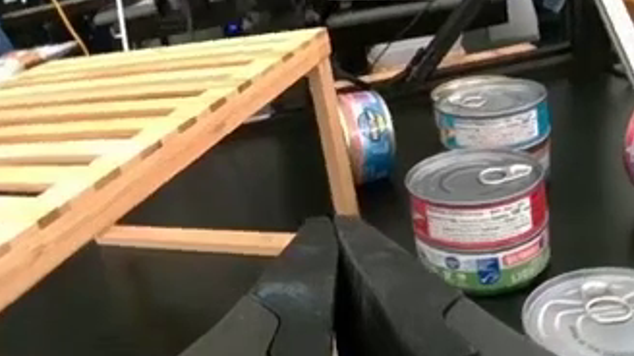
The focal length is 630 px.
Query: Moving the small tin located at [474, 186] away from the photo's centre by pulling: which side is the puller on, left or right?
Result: right
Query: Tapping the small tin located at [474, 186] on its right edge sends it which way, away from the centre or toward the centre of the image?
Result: toward the centre
